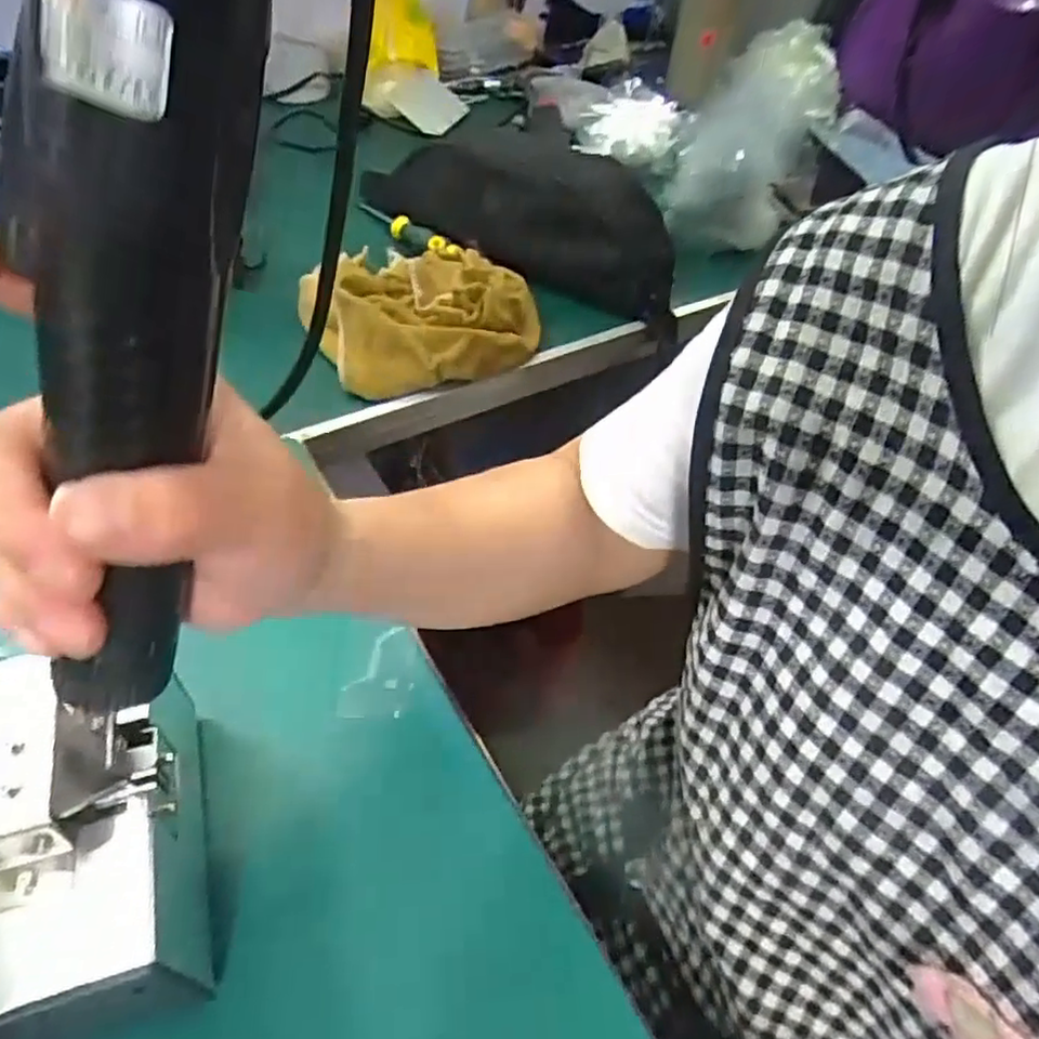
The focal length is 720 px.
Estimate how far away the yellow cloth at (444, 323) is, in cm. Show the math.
Edge pixels: (326, 323), (540, 323)
Real size ≈ 15.8 cm
Size in the image = 540 - 326 = 214 px
Depth = focal length · real size / size in the image = 720 · 15.8 / 214 = 53.2 cm
